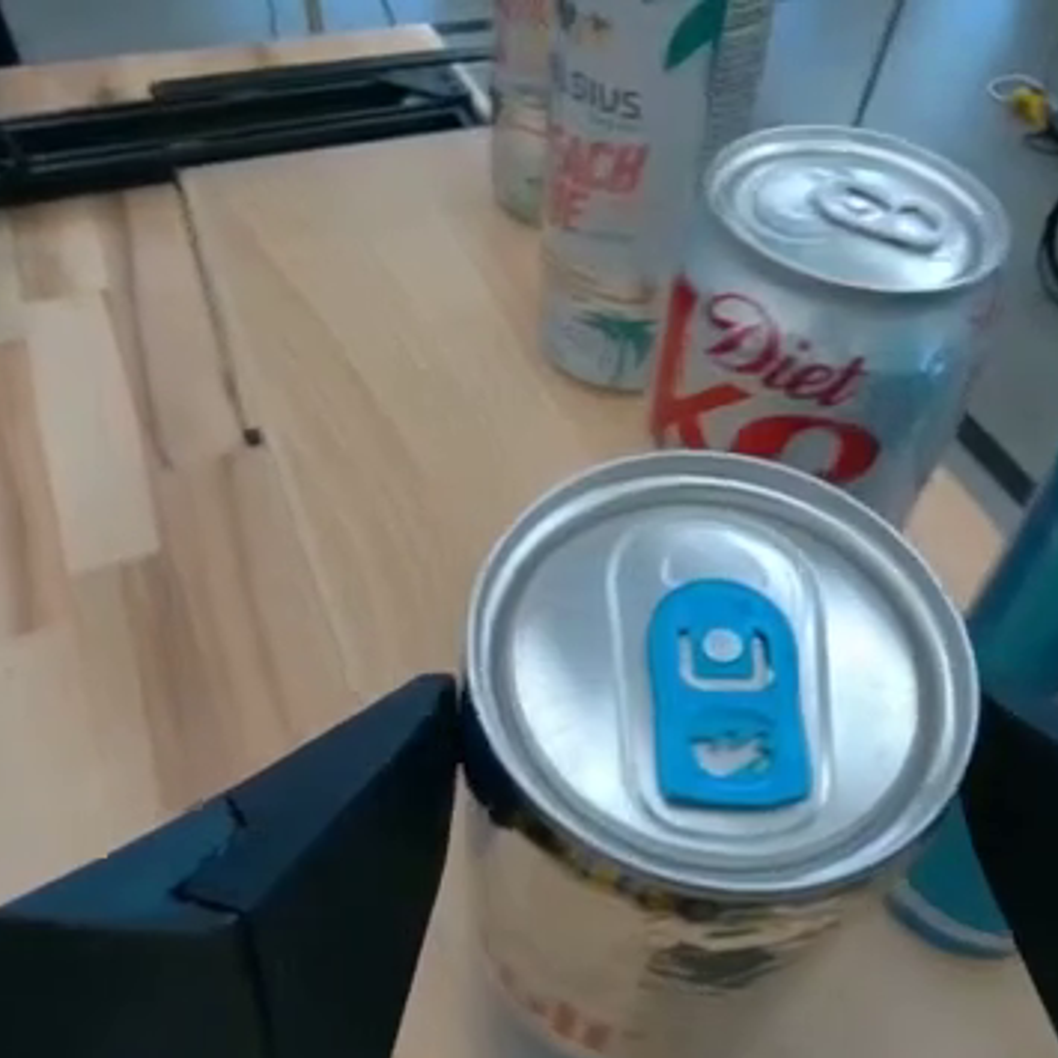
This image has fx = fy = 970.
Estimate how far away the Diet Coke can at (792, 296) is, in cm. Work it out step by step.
Actual size: about 5.6 cm
Edge pixels: (687, 262), (979, 357)
Size in pixels = sqrt((979 - 687)^2 + (357 - 262)^2) = 307 px
Depth = focal length * actual size / size in pixels = 970 * 5.6 / 307 = 17.7 cm
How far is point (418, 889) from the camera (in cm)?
9.2
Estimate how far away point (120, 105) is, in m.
0.655
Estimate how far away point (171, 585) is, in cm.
43.1
